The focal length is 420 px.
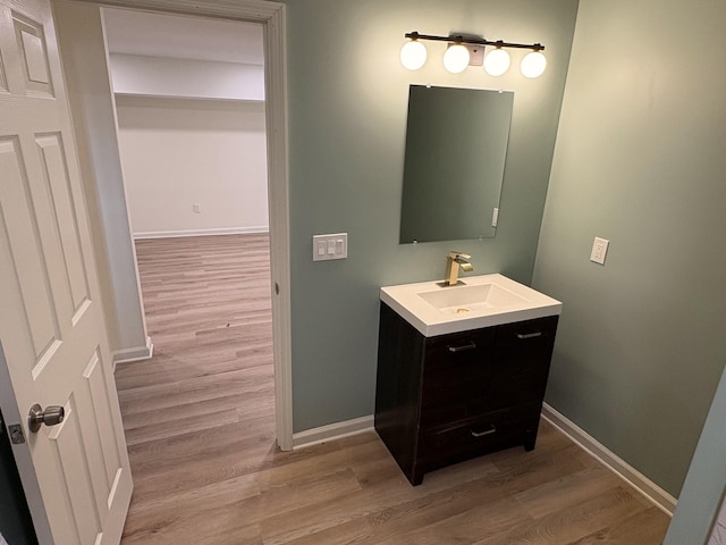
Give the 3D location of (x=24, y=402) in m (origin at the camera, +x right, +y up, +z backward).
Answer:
(-0.82, -0.31, -1.01)

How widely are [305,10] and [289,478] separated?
2.09m

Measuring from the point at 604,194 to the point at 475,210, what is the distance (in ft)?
2.01

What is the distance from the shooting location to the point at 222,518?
1.84 meters

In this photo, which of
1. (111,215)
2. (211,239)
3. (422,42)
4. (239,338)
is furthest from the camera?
(211,239)

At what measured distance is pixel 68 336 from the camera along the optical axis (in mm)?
1303

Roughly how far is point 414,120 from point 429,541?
185 cm

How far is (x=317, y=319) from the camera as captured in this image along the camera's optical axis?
2082 millimetres

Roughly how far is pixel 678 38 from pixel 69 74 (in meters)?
3.10

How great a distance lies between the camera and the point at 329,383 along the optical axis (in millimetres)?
2229

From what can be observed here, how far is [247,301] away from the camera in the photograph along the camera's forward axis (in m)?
4.20

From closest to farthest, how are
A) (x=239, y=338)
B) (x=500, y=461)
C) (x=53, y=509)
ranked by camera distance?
1. (x=53, y=509)
2. (x=500, y=461)
3. (x=239, y=338)

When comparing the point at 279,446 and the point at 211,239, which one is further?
the point at 211,239

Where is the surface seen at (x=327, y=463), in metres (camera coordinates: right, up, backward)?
(-0.18, -0.99, -2.16)

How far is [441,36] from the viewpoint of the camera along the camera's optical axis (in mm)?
1861

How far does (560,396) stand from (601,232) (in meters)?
0.99

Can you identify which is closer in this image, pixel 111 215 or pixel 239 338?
pixel 111 215

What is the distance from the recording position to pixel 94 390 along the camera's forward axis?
1512mm

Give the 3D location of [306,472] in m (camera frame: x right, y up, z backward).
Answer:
(-0.28, -1.01, -2.10)

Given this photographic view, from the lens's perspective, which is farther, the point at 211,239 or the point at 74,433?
the point at 211,239

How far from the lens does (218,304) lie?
410 cm

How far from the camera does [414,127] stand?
1.96 meters

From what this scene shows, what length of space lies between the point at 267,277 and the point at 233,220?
2385 millimetres
